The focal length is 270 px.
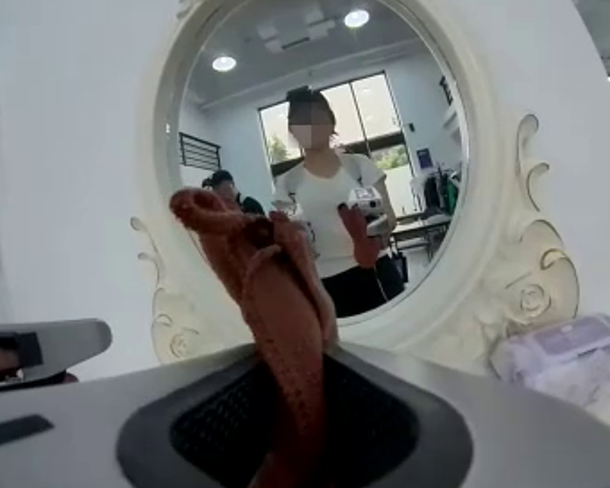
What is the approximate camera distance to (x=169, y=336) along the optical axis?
0.411 meters

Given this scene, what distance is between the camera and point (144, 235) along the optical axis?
1.313ft

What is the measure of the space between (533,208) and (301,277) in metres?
0.316

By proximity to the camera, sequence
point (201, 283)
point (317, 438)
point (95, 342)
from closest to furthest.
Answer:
point (317, 438)
point (95, 342)
point (201, 283)

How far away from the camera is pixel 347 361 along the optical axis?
3.53 inches

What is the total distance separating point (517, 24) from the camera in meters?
0.233

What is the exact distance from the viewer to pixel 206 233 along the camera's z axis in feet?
0.320

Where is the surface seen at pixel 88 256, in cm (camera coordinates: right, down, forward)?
(-41.8, 3.7, 44.7)

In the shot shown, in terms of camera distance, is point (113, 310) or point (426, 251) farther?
point (113, 310)

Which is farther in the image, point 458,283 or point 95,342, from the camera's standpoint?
point 458,283

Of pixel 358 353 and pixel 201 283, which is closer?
pixel 358 353

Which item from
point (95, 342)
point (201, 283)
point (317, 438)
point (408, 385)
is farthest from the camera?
point (201, 283)

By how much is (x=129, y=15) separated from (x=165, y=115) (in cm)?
26.5

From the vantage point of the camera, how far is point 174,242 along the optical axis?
1.269ft

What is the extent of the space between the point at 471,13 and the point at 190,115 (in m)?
0.443

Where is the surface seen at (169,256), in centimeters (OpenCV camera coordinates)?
(-20.7, 2.3, 39.1)

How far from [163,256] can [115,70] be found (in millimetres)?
368

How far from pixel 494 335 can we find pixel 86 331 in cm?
39.9

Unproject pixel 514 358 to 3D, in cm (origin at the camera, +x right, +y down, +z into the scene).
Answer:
(21.9, 12.9, 24.0)

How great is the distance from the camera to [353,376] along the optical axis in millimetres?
82

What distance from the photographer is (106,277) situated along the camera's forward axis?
43.8 centimetres

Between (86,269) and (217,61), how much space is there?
0.460 m

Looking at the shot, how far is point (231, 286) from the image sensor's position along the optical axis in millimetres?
105
